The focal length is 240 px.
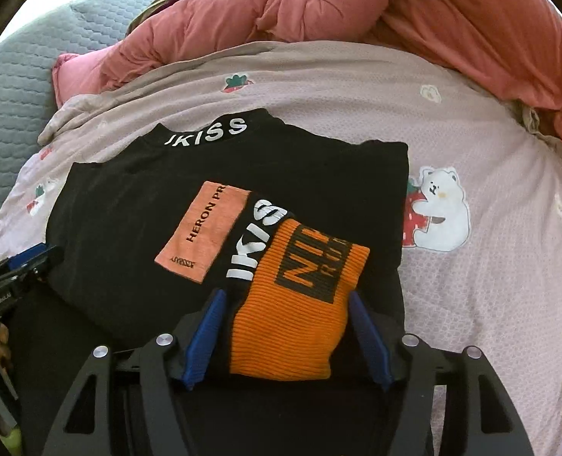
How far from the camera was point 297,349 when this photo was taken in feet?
0.31

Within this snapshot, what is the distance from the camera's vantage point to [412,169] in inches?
6.94

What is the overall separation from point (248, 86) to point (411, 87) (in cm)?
23.2

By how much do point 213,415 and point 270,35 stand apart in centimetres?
51.2

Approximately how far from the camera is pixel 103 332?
0.10 meters

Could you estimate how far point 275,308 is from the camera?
104mm

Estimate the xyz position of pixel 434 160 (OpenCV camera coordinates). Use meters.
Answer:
(0.140, -0.064, 0.177)

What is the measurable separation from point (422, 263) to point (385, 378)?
0.10 meters

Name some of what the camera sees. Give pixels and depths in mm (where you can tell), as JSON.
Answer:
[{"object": "ribbed orange cuff", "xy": [301, 308], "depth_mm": 105}, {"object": "black sweater", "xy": [136, 220], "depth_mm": 166}, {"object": "pink duvet", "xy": [290, 17]}, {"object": "pale pink bedsheet", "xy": [482, 296], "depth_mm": 105}]

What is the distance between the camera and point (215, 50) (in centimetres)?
35.1

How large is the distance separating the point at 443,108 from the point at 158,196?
1.124 ft

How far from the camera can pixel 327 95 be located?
0.24m

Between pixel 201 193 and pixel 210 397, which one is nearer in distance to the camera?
pixel 210 397

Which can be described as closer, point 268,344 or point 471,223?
point 268,344

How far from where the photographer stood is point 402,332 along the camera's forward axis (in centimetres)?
7.5

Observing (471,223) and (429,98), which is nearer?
(471,223)

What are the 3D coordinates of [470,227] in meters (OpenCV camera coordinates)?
(0.143, -0.002, 0.136)

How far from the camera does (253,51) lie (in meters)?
0.34
